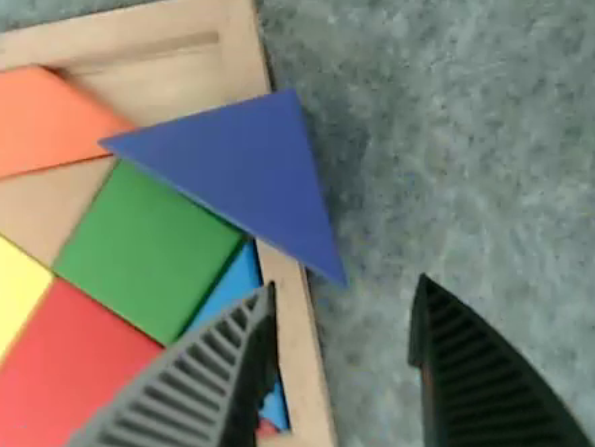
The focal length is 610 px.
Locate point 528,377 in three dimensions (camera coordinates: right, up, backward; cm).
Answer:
(3.6, -2.4, -9.5)

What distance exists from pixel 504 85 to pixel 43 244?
4.77 inches

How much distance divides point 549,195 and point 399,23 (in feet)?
0.187

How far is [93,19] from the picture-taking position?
0.515 feet

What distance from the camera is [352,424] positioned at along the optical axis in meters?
0.162

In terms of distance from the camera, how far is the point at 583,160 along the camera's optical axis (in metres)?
0.147

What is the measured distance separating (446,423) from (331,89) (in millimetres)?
92

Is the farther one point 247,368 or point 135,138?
point 135,138

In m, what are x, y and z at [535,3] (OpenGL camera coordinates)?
(0.058, 0.054, -0.146)

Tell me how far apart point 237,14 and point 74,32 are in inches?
1.65

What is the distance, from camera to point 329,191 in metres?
0.157

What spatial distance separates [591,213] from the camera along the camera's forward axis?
0.147 meters

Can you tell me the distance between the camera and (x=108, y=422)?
9.0 cm

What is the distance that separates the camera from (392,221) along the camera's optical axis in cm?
15.5

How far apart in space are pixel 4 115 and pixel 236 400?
0.105 meters

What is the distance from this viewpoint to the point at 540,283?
0.494ft

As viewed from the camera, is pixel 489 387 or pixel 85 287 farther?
pixel 85 287

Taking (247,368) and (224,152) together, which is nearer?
(247,368)

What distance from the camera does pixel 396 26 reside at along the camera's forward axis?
0.495 feet

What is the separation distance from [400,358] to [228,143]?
71mm

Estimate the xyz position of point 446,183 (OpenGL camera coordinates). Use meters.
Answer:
(0.038, 0.010, -0.152)
